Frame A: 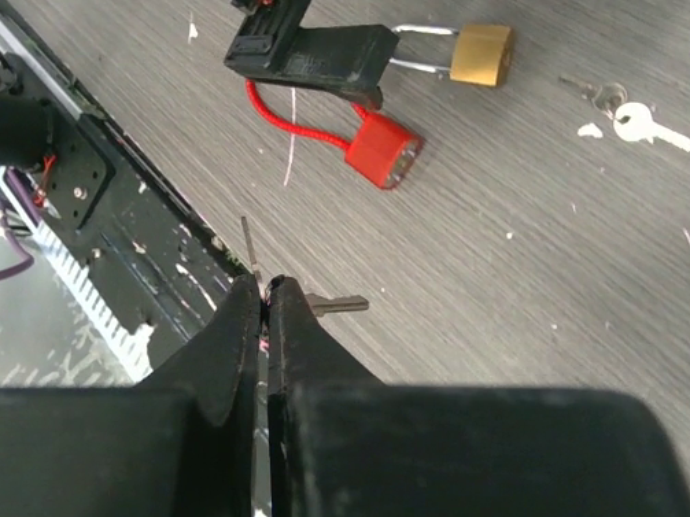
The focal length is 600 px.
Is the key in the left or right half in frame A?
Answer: Right
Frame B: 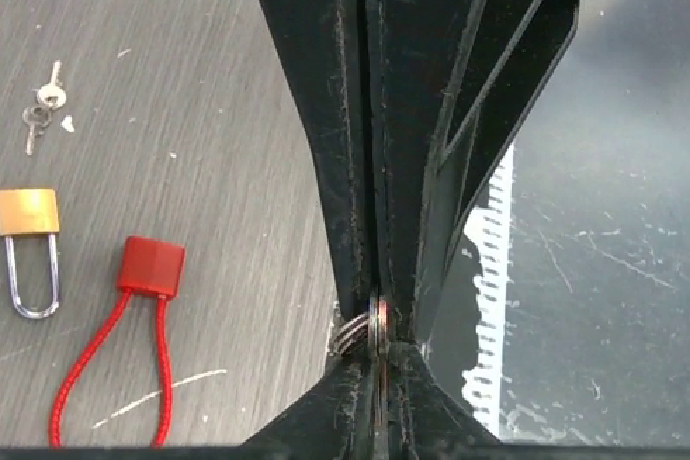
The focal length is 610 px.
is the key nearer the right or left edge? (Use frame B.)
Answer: Left
